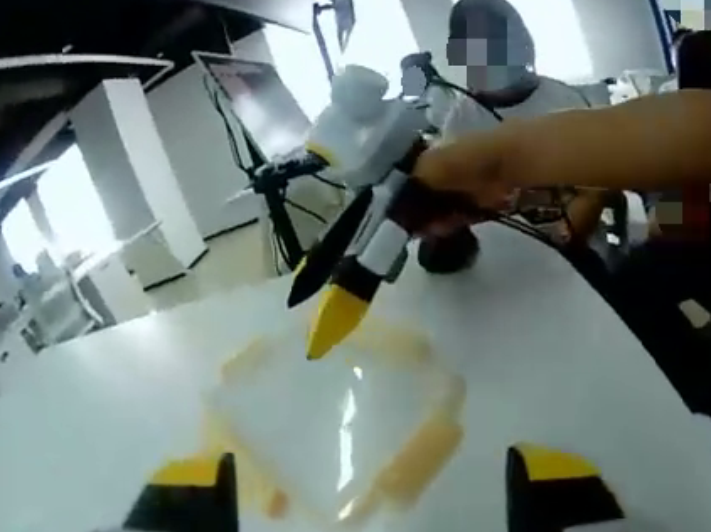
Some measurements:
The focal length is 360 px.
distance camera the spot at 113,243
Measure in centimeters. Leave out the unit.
364.4
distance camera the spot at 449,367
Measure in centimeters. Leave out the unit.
25.1
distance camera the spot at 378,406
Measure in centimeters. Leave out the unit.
23.8
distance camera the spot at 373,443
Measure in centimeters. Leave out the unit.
20.9
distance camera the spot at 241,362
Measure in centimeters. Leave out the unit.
34.5
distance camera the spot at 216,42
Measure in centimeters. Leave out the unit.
387.6
